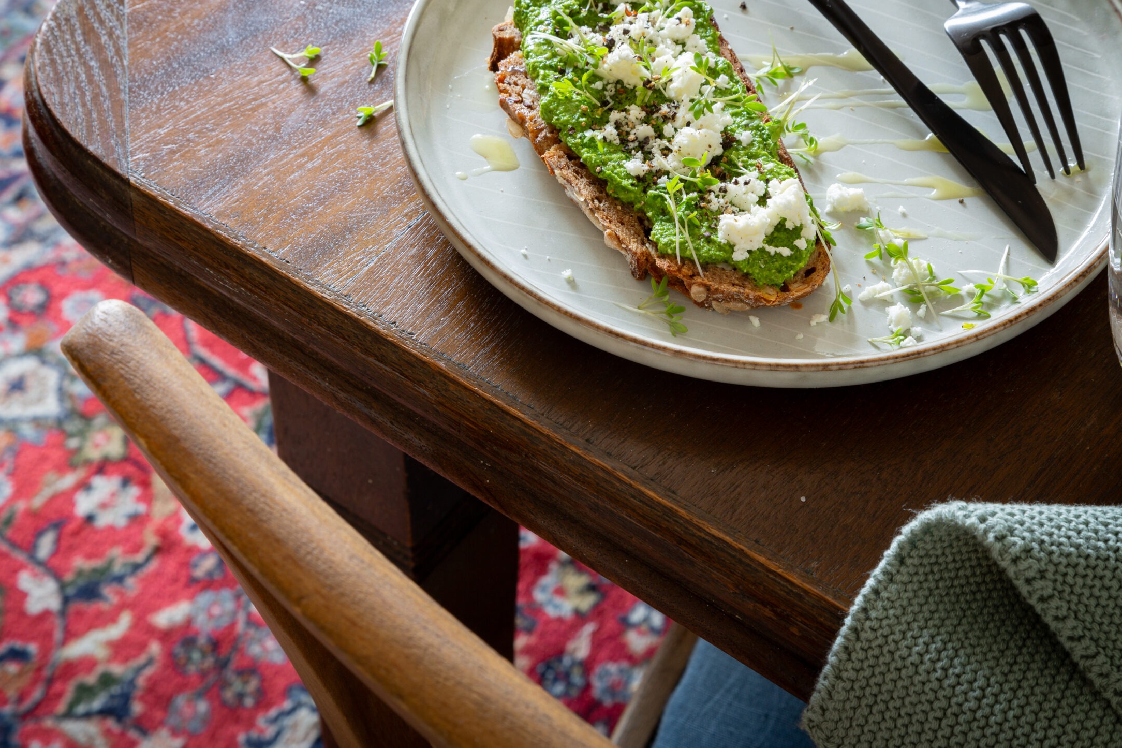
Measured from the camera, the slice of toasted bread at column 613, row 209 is 52 centimetres away.
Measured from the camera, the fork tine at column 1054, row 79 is 55 centimetres away.
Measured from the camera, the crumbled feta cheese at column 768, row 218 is 50 centimetres away.
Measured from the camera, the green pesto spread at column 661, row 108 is 53 centimetres away.
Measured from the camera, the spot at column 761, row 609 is 46 centimetres away.
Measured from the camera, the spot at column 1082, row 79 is 57 centimetres away.
